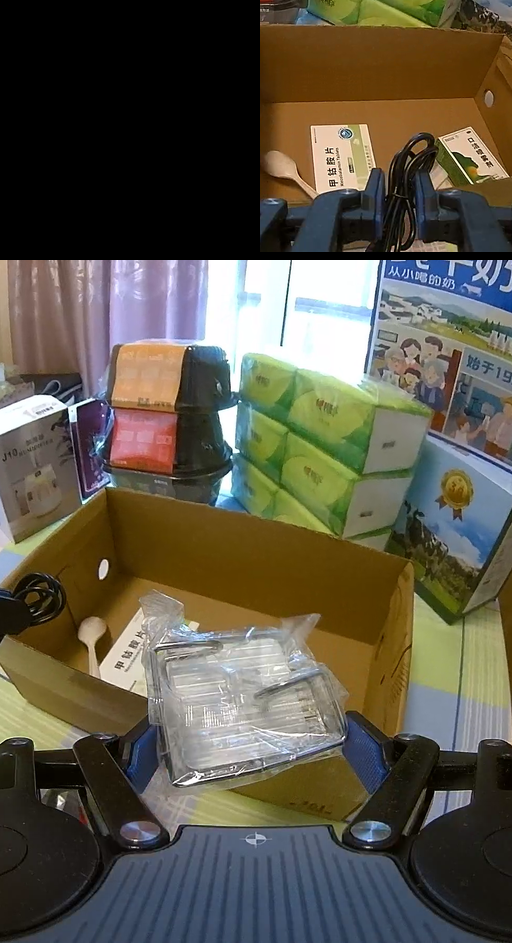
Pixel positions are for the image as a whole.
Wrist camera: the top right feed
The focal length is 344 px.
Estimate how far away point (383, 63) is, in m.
0.438
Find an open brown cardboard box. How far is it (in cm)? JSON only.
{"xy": [362, 73], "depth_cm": 44.3}
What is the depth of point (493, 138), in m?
0.488
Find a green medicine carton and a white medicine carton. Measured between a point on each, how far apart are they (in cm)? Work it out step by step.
Green medicine carton: pixel (470, 162), depth ≈ 41.4 cm
White medicine carton: pixel (342, 157), depth ≈ 38.5 cm
Difference in the image plane ≈ 15.3 cm
Depth difference = 41.4 - 38.5 = 2.9 cm
Distance = √(difference in the image plane² + depth difference²) = √(15.3² + 2.9²) = 15.6 cm
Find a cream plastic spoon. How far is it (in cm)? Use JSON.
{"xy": [286, 166], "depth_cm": 36.0}
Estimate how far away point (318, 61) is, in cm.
40.9
